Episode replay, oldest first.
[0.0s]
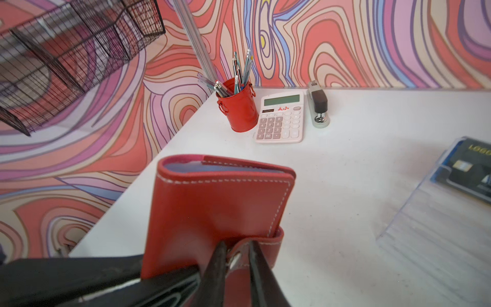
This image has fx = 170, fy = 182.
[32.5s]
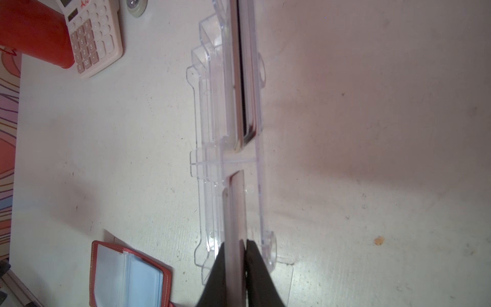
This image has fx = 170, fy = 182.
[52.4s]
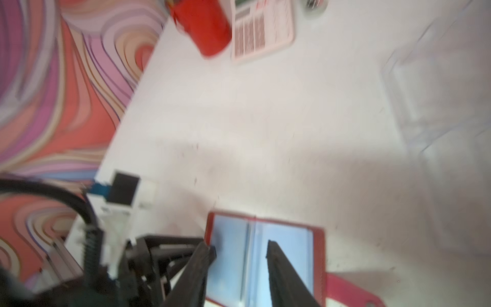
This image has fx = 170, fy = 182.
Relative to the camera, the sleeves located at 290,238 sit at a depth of 8.1 inches.
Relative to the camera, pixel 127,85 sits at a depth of 20.9 inches.
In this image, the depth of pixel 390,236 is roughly 6.8 inches.
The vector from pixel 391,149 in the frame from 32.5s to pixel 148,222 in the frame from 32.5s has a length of 11.6 inches.
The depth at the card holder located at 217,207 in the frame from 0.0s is 3.1 inches.
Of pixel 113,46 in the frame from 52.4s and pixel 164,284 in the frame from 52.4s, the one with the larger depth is pixel 113,46 in the frame from 52.4s.
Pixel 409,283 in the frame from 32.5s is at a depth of 5.3 inches.
